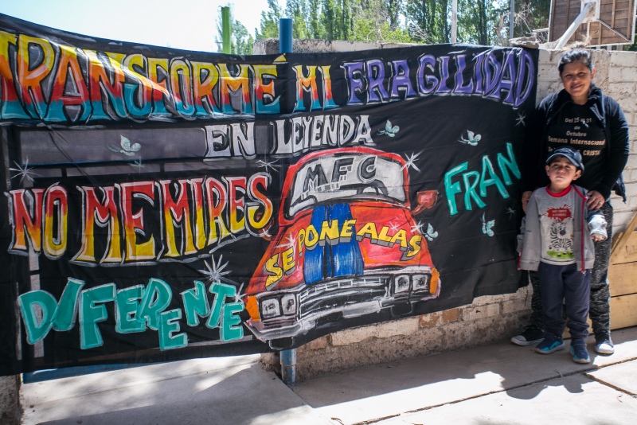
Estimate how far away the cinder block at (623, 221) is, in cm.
503.5
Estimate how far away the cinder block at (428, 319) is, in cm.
446.1
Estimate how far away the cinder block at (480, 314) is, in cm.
467.2
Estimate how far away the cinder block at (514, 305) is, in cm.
483.2
